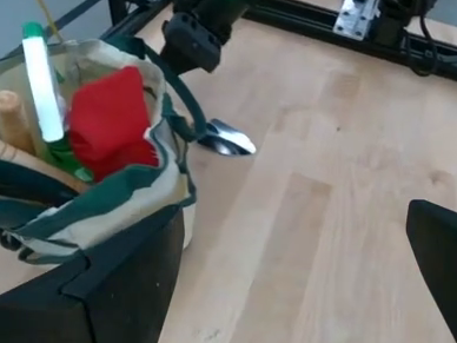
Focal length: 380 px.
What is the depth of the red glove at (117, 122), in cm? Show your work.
True size ≈ 5.5 cm
Edges: (69, 131), (149, 117)
Size in pixels = √((149 − 69)² + (131 − 117)²) = 81 px
Depth = focal length × true size ÷ size in pixels = 380 × 5.5 ÷ 81 = 25.8 cm
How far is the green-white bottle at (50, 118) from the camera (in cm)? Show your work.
True size ≈ 10.5 cm
Edges: (23, 35), (69, 173)
Size in pixels = √((69 − 23)² + (173 − 35)²) = 145 px
Depth = focal length × true size ÷ size in pixels = 380 × 10.5 ÷ 145 = 27.5 cm
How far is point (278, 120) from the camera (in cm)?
49.4
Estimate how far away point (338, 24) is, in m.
0.630
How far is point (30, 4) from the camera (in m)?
2.123
